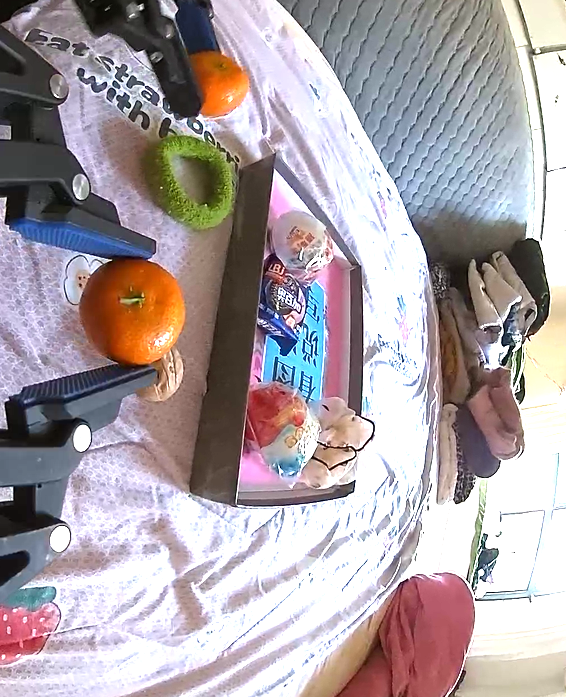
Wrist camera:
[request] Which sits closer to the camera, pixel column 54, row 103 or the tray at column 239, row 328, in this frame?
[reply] pixel column 54, row 103
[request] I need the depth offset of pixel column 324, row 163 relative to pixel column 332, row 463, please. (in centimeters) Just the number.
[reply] 17.7
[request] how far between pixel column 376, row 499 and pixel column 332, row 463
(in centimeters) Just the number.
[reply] 28.5
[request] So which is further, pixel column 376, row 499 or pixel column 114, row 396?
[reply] pixel column 376, row 499
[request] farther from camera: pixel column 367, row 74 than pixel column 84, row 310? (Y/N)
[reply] Y
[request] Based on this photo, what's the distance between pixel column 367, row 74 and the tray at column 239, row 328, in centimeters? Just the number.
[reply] 81.8
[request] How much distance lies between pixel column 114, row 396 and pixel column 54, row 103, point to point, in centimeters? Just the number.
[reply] 8.1
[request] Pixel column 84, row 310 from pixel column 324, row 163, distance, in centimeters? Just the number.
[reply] 48.1
